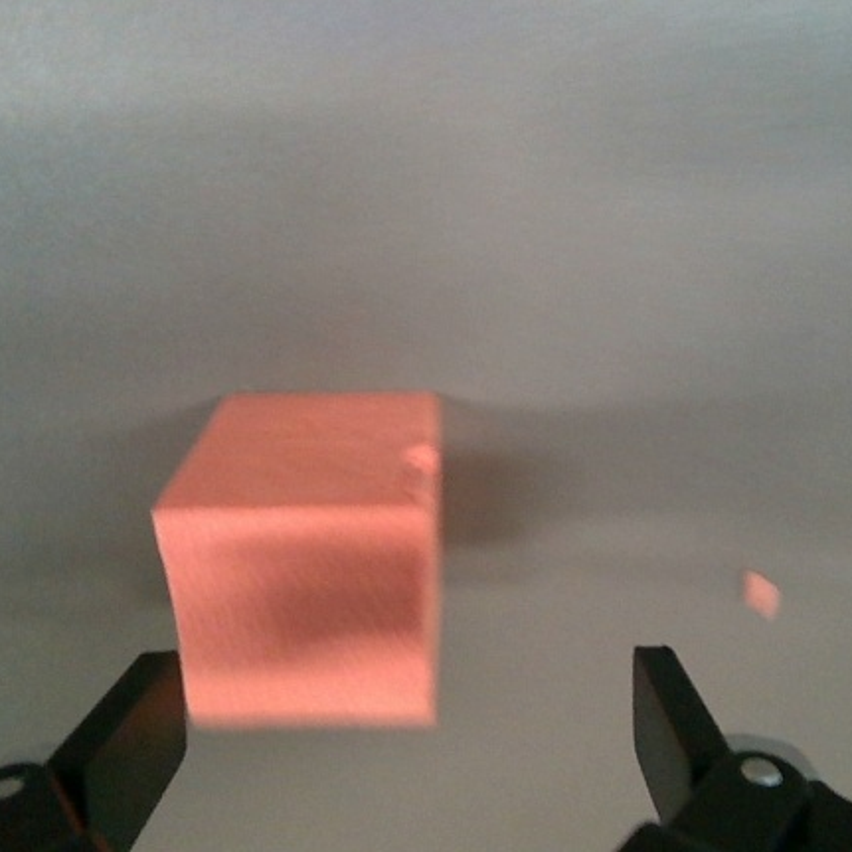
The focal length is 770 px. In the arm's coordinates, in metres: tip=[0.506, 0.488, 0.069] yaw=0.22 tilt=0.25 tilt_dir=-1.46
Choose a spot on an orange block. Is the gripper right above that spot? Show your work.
Orange block: at (307, 566)
Where the gripper would land: (410, 647)
Offset right in the picture ≈ -0.021 m
Offset up in the picture ≈ 0.020 m
Picture right, in the arm's axes = (cos(yaw), sin(yaw)) = (cos(0.22), sin(0.22)) = (0.976, 0.218)
Picture up, in the arm's axes = (-sin(yaw), cos(yaw)) = (-0.218, 0.976)
Move = offset right × picture right + offset up × picture up = -0.021 × (0.976, 0.218) + 0.020 × (-0.218, 0.976) = (-0.025, 0.015) m
Goal = tip + move = (0.506, 0.488) + (-0.025, 0.015) = (0.481, 0.503) m
Distance to move = √((-0.025)² + 0.015²) = 0.029 m
Lined up (within 0.02 m)? 0.029 ≥ 0.02, so no
